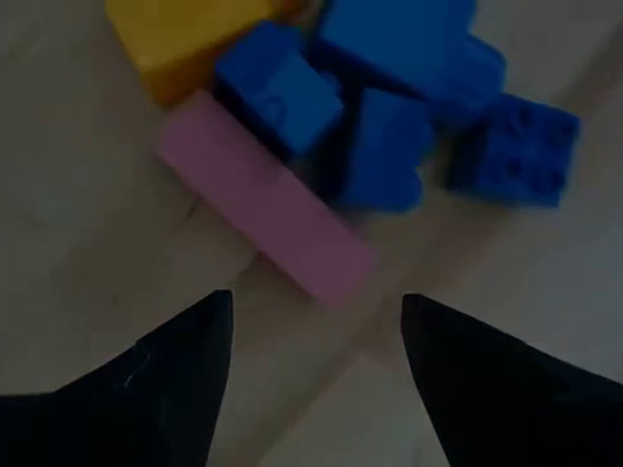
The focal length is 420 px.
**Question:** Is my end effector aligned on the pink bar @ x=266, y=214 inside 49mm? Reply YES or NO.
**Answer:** YES

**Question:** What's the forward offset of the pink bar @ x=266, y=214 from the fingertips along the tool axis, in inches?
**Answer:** 1.0

